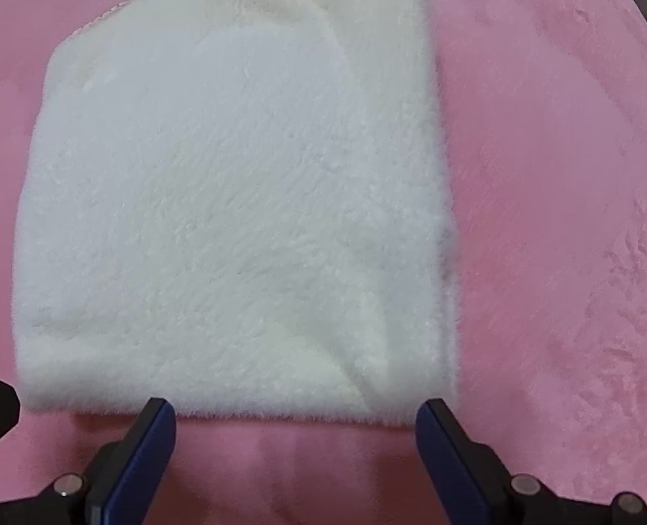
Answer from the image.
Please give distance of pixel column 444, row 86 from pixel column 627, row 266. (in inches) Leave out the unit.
6.0
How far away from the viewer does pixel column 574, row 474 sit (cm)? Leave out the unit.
16.4
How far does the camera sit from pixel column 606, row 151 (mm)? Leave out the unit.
198
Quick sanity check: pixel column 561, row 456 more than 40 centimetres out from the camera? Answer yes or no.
No
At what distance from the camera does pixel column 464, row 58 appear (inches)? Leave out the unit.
8.7
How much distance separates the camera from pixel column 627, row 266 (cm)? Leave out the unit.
18.3
